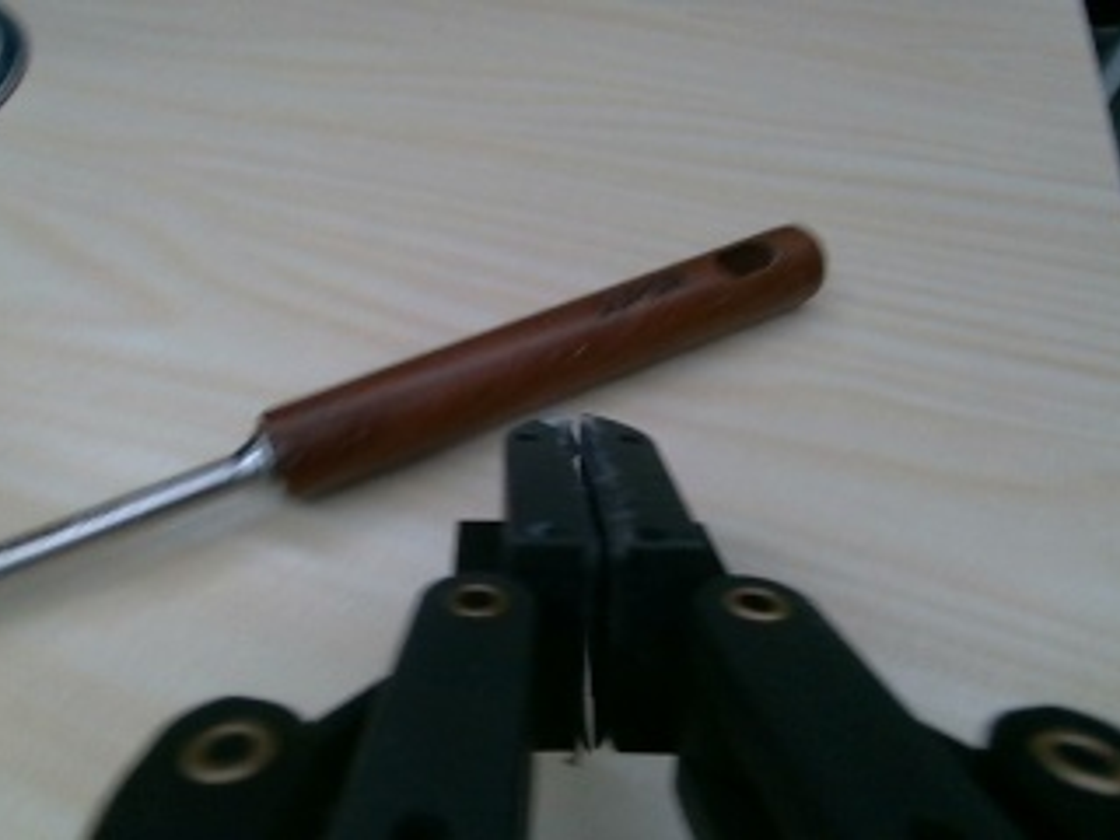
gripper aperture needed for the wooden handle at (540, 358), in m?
Approximately 0.017 m.
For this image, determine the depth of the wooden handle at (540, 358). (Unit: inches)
Approximately 5.8 in.
